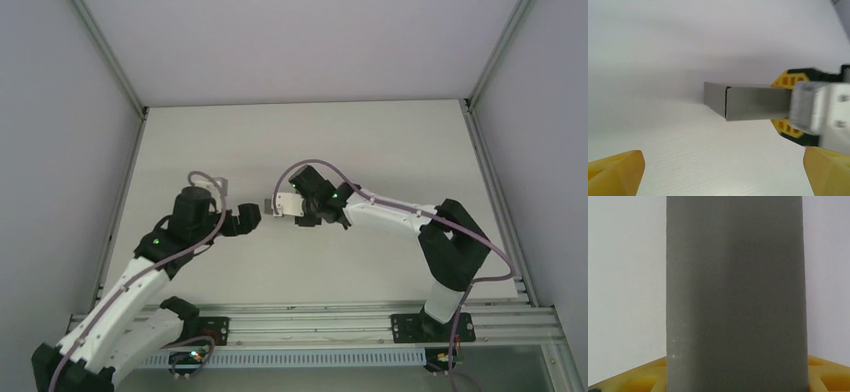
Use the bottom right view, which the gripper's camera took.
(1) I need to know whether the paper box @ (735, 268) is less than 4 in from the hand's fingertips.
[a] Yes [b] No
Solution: a
